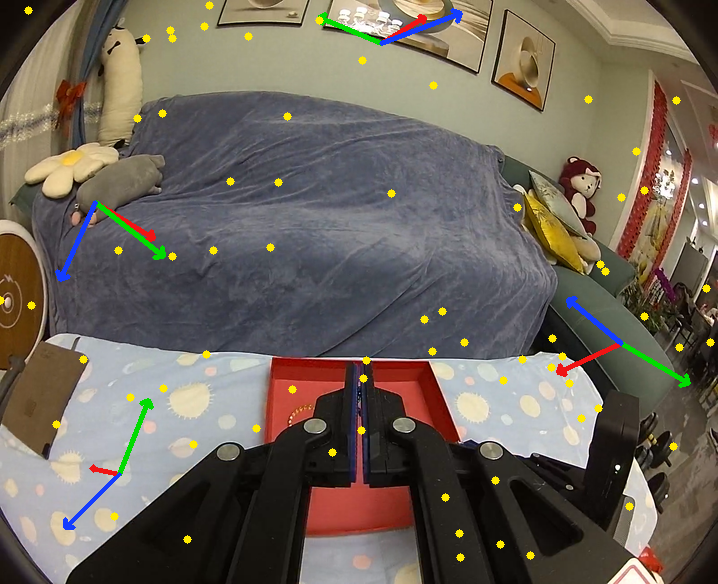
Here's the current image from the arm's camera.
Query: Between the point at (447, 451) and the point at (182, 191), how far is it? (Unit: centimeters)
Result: Estimated: 125.0 cm.
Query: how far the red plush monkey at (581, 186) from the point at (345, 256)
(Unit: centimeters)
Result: They're about 195.3 cm apart.
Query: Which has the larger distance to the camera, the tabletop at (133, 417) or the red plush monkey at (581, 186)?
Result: The red plush monkey sits farther back.
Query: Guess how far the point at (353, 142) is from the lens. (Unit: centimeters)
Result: About 108.1 cm.
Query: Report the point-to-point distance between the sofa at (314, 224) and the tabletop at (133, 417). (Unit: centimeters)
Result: They're about 76.1 cm apart.
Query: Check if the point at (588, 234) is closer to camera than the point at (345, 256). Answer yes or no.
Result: No.
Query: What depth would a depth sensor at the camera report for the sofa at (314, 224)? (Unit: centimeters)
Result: Around 88.1 cm.
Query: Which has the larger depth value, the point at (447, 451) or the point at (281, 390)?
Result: The point at (281, 390) lies farther out.
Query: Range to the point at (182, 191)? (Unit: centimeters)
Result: Roughly 91.9 cm from the viewpoint.
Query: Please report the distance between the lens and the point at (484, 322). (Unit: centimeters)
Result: Somewhere near 98.9 cm.
